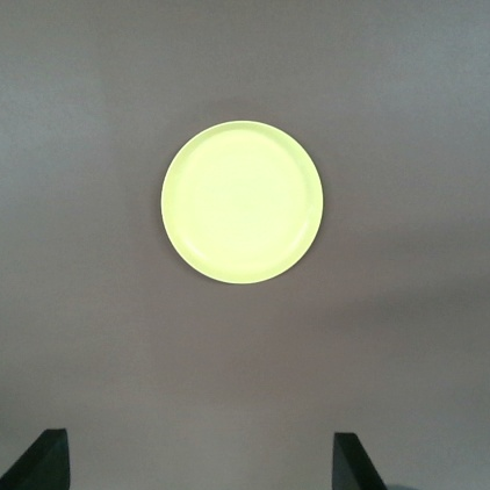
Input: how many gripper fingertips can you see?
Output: Two gripper fingertips are visible.
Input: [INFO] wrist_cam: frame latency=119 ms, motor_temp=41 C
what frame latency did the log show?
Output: The log shows a frame latency of 119 ms.
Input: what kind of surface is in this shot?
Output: Plain, smooth grey surface
Input: Along the approach vector, what's the offset from the TCP to the yellow plate at 243,202?
Output: 37.5 cm
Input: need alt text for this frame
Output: A round yellow-green plate on a plain grey surface, with dark gripper tips at the bottom edge.
Input: What's the left-right and up-down distance between where the gripper is pointing and the yellow plate at 243,202?
Output: Right 2.4 cm, then up 10.8 cm
